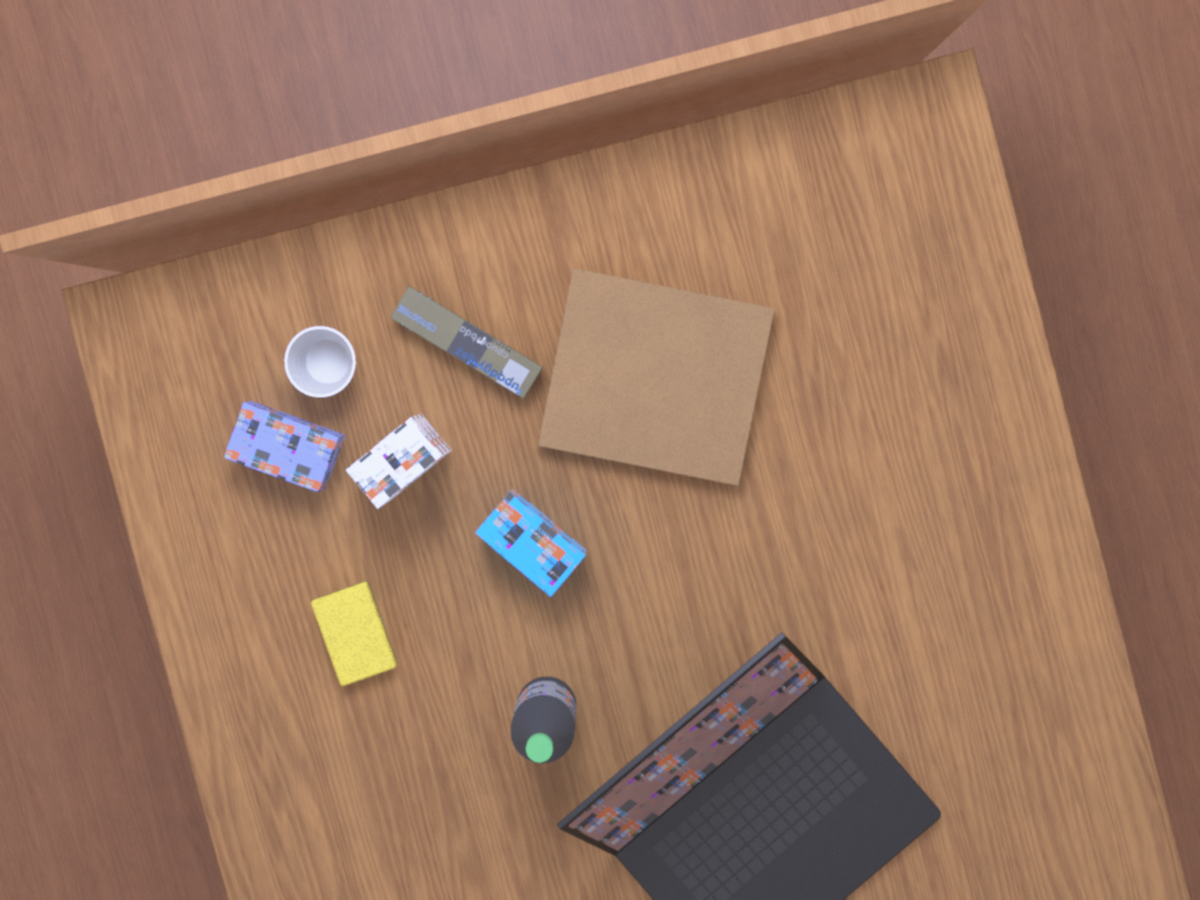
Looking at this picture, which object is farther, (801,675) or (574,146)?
(574,146)

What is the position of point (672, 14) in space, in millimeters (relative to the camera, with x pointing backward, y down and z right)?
(-3399, -682, 114)

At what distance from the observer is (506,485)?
2737 millimetres

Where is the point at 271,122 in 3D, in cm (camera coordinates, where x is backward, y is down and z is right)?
(-340.9, -51.4, -51.6)

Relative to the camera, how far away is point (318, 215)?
308.6 centimetres

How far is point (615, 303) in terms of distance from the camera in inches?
106.11

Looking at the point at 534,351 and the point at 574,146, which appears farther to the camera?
the point at 574,146

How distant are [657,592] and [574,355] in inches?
12.54

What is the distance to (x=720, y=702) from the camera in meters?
2.568

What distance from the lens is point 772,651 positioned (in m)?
2.550

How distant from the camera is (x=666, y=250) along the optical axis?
2723mm

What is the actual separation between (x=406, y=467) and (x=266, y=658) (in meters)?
0.351

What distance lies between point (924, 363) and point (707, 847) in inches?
26.35

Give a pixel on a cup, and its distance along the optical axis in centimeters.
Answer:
[319, 361], 272.7 centimeters

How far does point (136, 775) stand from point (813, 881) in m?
1.233

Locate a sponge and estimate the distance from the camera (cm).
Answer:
[354, 633], 272.0 cm

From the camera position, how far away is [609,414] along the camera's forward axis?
270.1cm

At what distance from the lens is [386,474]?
258.3cm
